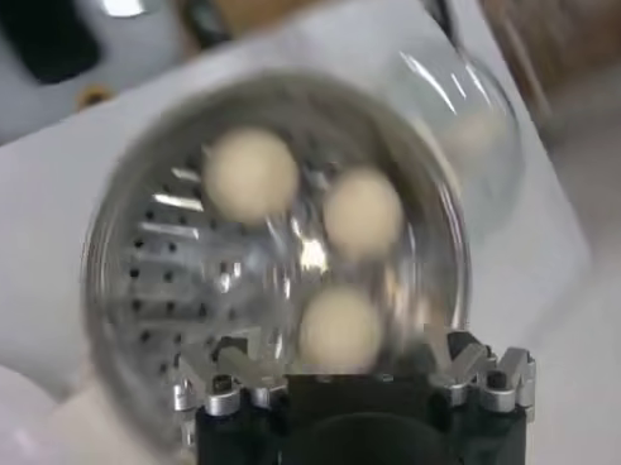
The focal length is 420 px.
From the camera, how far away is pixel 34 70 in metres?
0.856

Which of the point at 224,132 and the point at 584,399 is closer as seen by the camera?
the point at 224,132

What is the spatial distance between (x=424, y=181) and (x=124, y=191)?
0.244m

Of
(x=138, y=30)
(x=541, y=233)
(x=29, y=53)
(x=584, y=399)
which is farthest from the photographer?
(x=138, y=30)

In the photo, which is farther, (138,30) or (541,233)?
(138,30)

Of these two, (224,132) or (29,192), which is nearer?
(224,132)

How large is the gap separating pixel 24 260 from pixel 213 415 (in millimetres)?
377

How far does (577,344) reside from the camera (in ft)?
2.022

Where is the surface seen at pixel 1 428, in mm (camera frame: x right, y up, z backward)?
(-291, -186, -397)

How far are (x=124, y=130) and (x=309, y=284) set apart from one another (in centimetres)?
27.6

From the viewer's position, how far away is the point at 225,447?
0.131 metres

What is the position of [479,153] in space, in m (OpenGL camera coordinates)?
(0.264, 0.123, -0.640)

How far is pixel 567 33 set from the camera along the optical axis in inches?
72.92

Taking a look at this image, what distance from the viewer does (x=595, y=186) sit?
103.3 centimetres

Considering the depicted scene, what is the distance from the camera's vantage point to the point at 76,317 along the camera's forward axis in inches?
17.11

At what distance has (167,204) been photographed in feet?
1.092

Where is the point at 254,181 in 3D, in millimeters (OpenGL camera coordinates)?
(-42, 39, -321)

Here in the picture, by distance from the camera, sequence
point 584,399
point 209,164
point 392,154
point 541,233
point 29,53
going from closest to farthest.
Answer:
point 209,164, point 392,154, point 584,399, point 541,233, point 29,53

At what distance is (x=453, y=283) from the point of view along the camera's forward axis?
365 millimetres

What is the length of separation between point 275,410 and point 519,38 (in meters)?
2.038

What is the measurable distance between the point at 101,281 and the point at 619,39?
2551mm

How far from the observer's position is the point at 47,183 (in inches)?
17.13

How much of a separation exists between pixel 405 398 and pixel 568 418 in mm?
512
